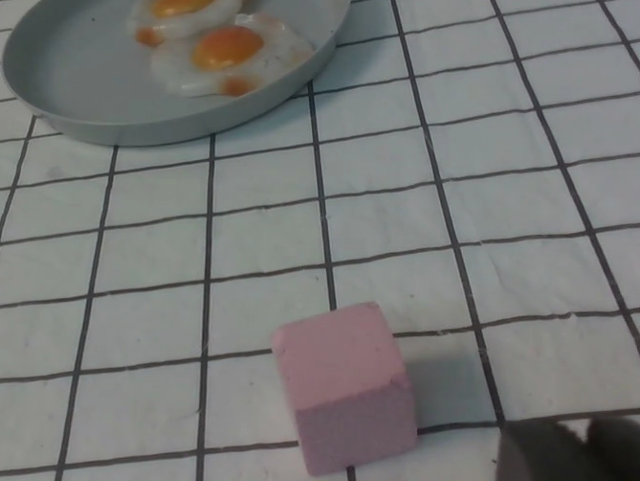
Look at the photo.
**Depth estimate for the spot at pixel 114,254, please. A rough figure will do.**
0.36m

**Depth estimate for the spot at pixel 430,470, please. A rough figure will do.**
0.27m

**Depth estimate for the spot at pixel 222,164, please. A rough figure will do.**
0.39m

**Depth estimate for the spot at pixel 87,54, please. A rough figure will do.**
0.48m

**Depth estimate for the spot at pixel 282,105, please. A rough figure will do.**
0.42m

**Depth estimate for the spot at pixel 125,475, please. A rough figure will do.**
0.28m

